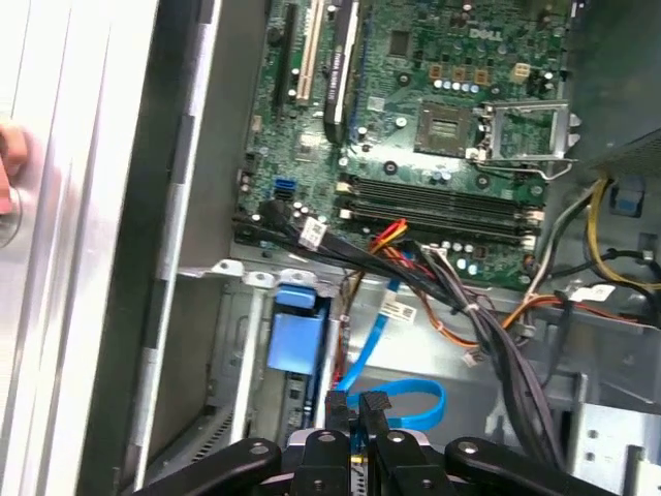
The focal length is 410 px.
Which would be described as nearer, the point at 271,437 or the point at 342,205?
the point at 271,437

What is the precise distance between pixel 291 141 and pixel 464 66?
15.4cm

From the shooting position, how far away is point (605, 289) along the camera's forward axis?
23.9 cm

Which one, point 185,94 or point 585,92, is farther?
point 585,92

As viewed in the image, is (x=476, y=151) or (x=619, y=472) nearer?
(x=619, y=472)

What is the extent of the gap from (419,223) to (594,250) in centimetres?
12.7

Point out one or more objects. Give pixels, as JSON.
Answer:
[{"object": "blue data cable", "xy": [440, 404]}]

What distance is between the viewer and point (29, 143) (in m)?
0.371

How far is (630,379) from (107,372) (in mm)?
248

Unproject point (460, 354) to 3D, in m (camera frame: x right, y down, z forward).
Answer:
(0.110, 0.085, 0.340)

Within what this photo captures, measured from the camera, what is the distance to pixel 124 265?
181mm

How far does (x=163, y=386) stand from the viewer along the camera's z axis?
0.239 m

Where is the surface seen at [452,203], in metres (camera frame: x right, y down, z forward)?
(0.098, -0.039, 0.322)

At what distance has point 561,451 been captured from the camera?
21.9cm

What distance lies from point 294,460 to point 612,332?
19.5 cm

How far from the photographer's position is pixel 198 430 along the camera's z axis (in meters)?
0.296

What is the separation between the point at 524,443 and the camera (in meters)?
0.216

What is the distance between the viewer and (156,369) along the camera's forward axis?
186 millimetres
